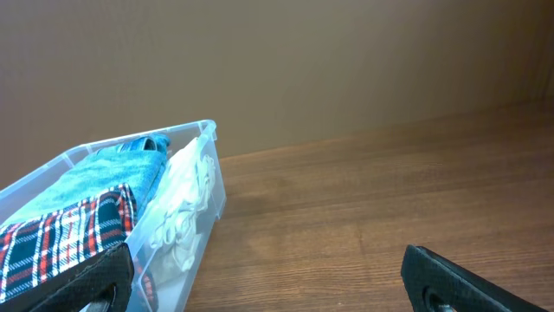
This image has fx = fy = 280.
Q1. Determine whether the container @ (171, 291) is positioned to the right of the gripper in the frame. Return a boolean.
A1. false

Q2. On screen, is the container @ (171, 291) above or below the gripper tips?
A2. The container @ (171, 291) appears below the gripper tips in the camera image.

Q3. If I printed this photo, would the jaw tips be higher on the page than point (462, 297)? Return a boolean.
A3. True.

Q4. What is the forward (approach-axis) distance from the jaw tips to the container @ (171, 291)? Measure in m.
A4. Close to 0.129 m.

